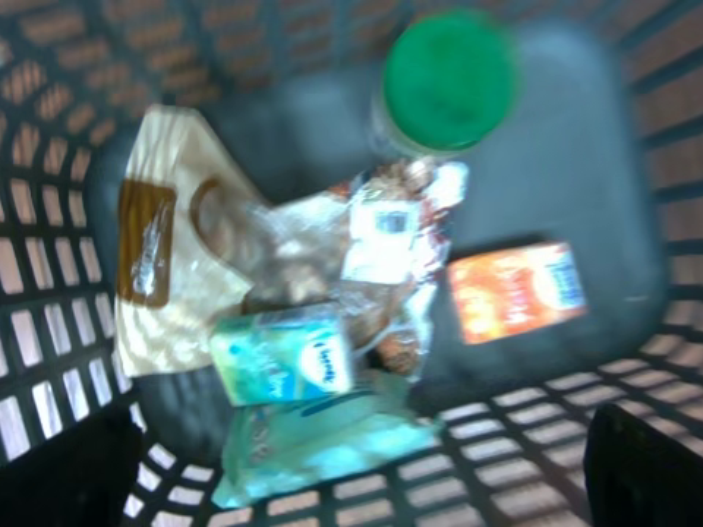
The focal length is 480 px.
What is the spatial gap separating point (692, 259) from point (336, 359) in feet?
0.754

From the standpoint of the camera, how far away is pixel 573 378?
30.6 centimetres

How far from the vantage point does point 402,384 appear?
0.314 meters

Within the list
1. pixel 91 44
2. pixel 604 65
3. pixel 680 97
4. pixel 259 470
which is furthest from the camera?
pixel 604 65

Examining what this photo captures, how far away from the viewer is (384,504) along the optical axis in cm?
22.9

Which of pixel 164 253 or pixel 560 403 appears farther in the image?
pixel 560 403

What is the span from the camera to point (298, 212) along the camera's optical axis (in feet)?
0.879

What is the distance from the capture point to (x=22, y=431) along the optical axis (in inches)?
7.99

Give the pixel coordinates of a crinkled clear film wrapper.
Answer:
[309,240]

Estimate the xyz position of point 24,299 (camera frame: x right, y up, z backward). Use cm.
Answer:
(-15.7, -1.7, -22.3)

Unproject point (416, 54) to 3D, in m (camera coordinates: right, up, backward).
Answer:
(0.032, 0.102, -0.234)

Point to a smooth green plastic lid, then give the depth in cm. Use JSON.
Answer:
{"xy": [447, 81], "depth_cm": 23.5}

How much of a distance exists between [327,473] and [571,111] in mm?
279

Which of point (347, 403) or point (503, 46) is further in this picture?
point (347, 403)

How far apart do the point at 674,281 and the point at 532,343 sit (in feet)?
0.324

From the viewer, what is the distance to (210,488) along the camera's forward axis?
27.4 cm

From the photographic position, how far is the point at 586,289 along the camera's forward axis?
1.080 ft

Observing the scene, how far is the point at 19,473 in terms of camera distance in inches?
2.71

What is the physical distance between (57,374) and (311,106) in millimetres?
216
